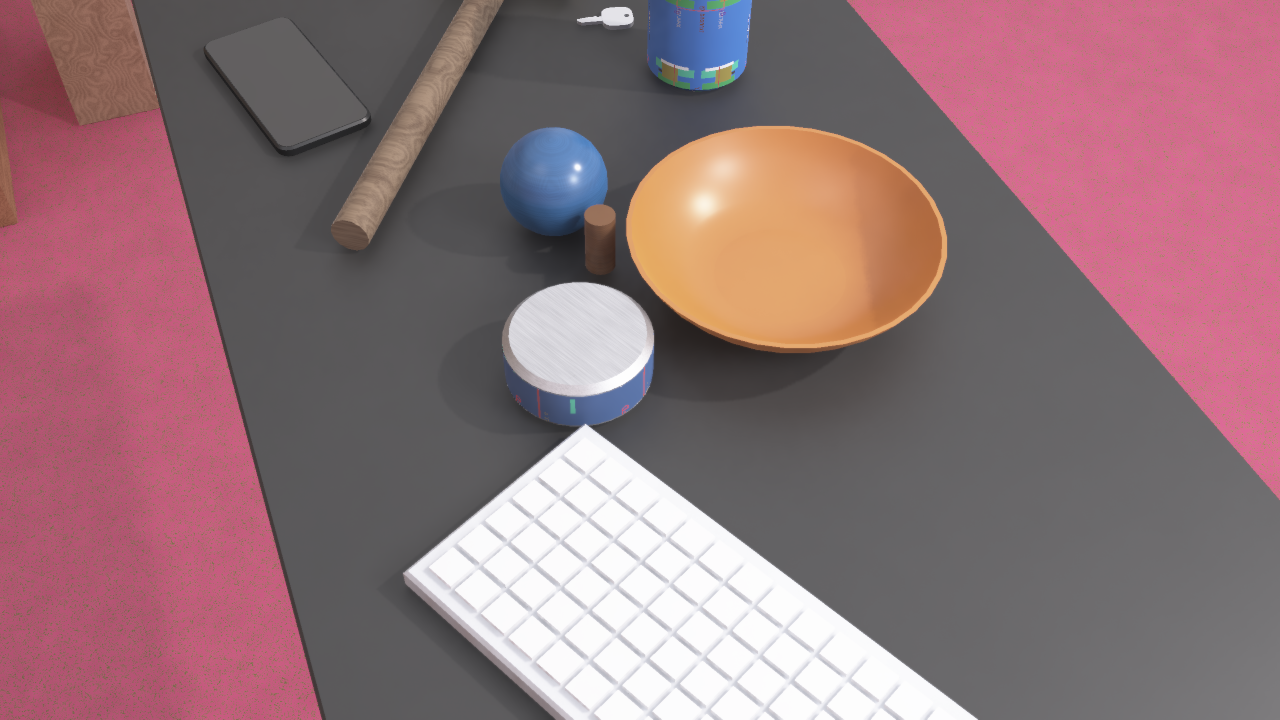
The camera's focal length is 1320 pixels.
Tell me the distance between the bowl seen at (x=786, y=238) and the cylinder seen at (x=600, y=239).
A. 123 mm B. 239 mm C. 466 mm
A

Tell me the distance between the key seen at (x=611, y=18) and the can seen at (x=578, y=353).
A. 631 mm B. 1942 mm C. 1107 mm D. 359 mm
D

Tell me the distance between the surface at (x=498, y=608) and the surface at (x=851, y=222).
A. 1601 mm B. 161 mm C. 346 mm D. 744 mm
C

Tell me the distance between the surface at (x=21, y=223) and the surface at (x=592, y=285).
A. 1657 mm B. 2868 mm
A

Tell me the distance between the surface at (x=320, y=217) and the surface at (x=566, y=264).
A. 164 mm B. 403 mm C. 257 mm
A

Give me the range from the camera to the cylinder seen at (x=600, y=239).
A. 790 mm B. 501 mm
A

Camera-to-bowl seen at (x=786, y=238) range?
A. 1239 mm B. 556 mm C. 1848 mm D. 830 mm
D

